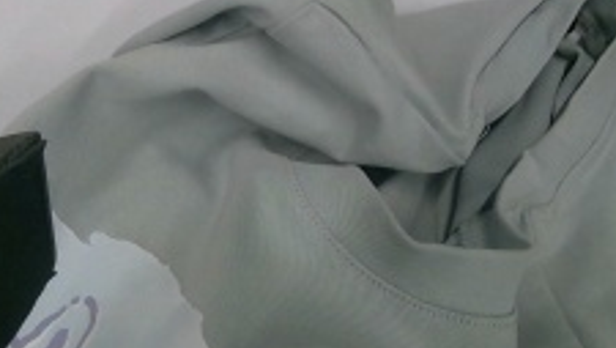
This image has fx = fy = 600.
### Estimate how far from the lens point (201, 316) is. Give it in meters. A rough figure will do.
0.23 meters.

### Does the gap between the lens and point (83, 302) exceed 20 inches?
No.

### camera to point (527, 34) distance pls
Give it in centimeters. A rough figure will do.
22 centimeters.

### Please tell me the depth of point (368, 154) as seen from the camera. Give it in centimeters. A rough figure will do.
20 centimeters.

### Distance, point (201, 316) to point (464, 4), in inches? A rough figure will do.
7 inches.

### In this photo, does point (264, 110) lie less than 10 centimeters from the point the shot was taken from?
No.

